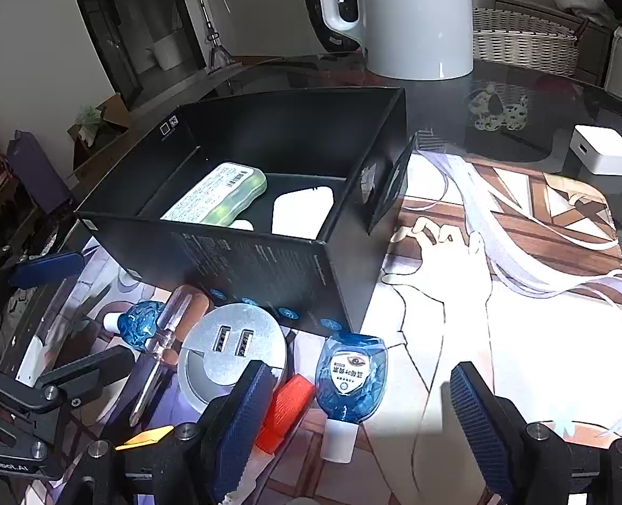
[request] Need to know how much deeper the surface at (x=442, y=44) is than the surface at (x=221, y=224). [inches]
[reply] I'd say 3.5in.
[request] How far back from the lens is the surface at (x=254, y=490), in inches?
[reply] That's 4.5in.
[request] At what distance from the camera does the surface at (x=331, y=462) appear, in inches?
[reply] The surface at (x=331, y=462) sits about 4.6in away.
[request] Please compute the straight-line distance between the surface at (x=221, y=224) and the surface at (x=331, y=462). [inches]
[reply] It comes to 6.2in.
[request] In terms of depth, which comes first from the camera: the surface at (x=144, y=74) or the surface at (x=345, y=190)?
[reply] The surface at (x=345, y=190) is closer to the camera.
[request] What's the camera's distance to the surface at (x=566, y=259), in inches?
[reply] That's 5.8in.
